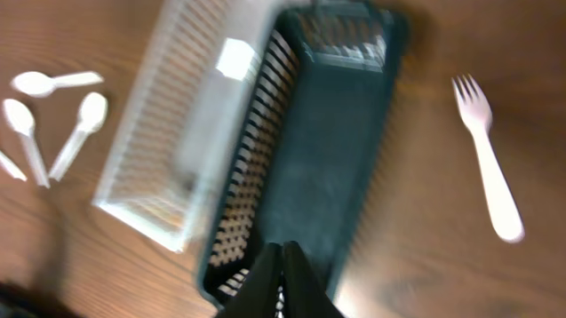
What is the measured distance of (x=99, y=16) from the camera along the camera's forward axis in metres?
0.485

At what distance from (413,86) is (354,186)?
127 mm

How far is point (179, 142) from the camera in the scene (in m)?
0.399

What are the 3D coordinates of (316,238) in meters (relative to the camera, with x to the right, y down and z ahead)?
(0.038, 0.090, 0.325)

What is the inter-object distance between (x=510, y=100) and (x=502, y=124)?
0.025m

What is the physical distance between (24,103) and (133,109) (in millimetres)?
350

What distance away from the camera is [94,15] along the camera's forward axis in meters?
0.489

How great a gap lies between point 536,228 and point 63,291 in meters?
0.614

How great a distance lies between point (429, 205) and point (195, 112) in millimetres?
310

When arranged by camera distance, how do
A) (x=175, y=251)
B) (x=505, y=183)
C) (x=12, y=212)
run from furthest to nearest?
1. (x=12, y=212)
2. (x=175, y=251)
3. (x=505, y=183)

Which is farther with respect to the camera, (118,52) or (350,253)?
(118,52)

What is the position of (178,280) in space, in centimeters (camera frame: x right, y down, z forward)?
(-13.8, 16.0, 37.8)

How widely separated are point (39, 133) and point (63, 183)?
0.114m

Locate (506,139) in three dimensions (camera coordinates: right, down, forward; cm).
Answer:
(21.8, -2.0, 28.1)

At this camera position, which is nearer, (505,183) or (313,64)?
(505,183)

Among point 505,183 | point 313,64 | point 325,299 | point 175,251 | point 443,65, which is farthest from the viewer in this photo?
point 175,251

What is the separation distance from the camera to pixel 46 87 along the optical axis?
19.59 inches

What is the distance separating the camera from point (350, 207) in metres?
0.318

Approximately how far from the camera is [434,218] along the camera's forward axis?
0.962 feet

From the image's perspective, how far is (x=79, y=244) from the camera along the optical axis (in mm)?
440

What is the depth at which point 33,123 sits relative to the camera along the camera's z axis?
50.4 cm

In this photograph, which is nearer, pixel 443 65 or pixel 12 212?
pixel 443 65

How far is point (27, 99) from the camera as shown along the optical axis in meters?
0.520
